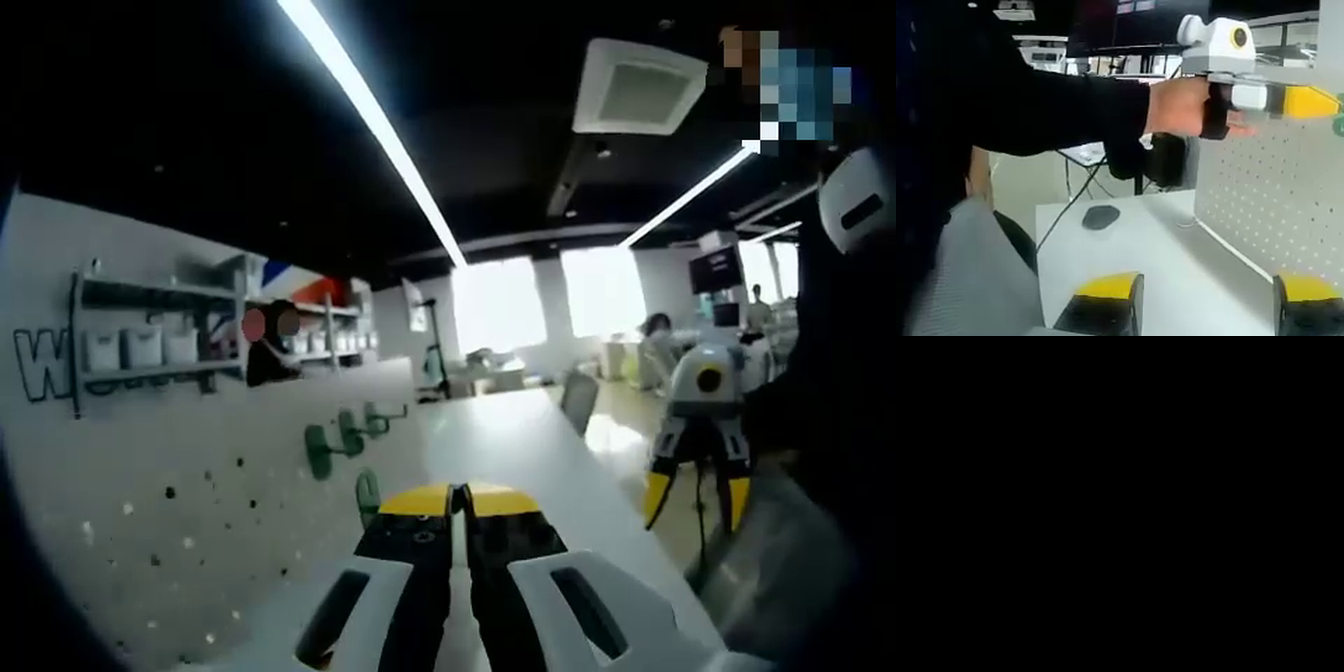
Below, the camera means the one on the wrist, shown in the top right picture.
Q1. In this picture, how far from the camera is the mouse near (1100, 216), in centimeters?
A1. 63.0 centimeters

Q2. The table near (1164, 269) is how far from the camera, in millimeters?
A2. 449 millimeters

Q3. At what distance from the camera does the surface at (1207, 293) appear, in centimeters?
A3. 38.0 centimeters

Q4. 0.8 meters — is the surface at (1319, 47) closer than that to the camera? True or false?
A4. false

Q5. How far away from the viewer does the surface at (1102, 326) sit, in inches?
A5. 2.9 inches

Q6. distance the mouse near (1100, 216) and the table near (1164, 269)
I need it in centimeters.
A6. 23.0 centimeters

